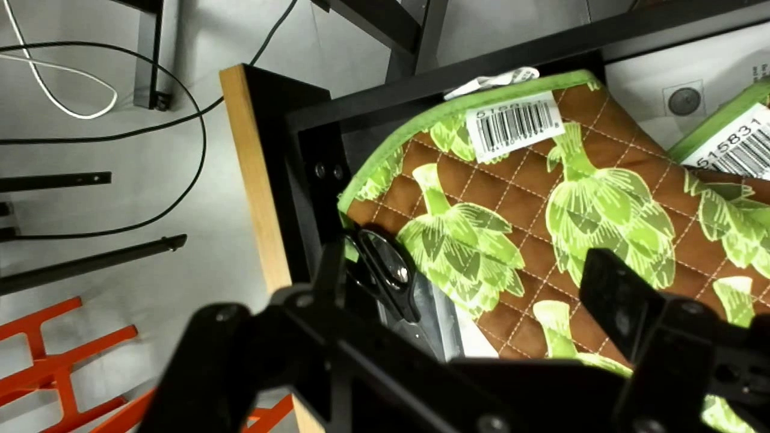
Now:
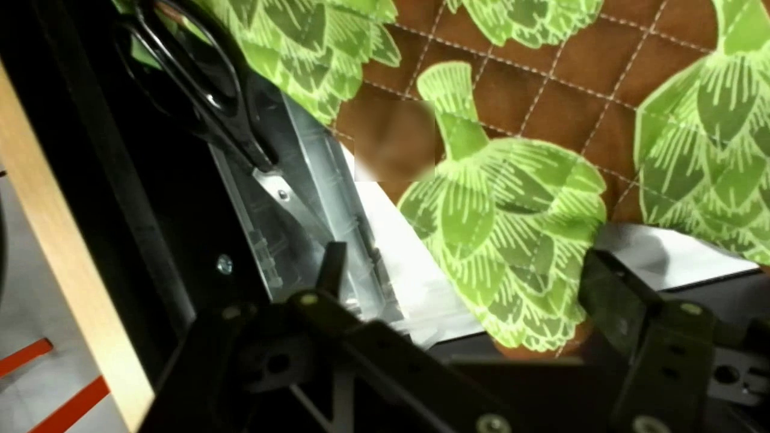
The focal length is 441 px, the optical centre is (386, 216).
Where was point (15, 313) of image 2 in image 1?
[113, 299]
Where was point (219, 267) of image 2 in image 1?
hidden
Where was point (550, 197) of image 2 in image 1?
hidden
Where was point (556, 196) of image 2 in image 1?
hidden
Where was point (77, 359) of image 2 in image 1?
[155, 349]
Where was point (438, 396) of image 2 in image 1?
on the gripper
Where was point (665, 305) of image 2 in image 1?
on the gripper
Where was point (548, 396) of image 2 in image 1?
on the gripper
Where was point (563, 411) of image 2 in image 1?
on the gripper
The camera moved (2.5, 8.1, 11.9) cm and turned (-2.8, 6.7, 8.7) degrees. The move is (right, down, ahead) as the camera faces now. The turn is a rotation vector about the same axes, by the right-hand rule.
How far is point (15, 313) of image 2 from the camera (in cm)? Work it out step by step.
In image 1: (113, 299)
Lens distortion: small
Corrected for the turn = (113, 299) rotated by (2.8, -6.7, -8.7) degrees = (55, 330)
Parallax in x = 55 - 15 = 40 px
Pixels from centre = 55 - 386 = -331 px
Depth = (focal length * move right - pixels from centre * move ahead) / parallax = (441 * 2.5 - (-331) * 11.9) / 40 = (1102.5 - (-3938.9)) / 40 = 5041.4 / 40 = 126.0 cm
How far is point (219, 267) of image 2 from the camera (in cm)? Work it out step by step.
In image 1: hidden, so can't triangulate
Depth by eye: about 18.6 cm
